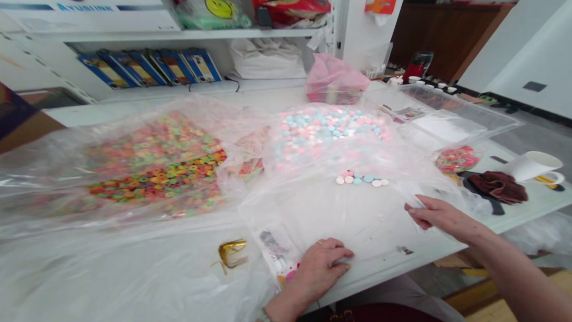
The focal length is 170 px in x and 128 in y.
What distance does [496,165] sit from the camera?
16.49 inches

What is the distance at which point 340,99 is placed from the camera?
2.494 ft

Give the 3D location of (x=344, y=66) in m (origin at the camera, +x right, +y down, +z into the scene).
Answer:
(0.286, -0.612, 0.797)

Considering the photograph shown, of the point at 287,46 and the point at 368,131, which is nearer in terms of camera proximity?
the point at 368,131

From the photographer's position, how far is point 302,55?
41.23 inches

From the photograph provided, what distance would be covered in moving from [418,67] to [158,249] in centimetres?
176.4

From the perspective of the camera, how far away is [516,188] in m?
0.315

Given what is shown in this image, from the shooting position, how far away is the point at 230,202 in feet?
1.467

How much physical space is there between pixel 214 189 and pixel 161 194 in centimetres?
11.1

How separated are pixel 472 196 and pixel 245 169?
0.560 metres

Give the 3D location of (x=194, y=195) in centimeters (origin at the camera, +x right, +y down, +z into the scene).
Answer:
(-21.4, 11.4, 48.6)

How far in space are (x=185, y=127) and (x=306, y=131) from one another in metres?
0.333

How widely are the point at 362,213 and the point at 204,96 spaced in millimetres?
554

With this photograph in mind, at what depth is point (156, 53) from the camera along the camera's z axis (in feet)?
3.281

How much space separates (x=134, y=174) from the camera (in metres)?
0.516

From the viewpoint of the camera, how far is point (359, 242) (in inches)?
13.70

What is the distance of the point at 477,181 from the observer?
0.370m

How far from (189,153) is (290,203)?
0.324m

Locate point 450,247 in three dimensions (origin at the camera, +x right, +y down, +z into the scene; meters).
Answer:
(0.352, 0.250, 0.301)
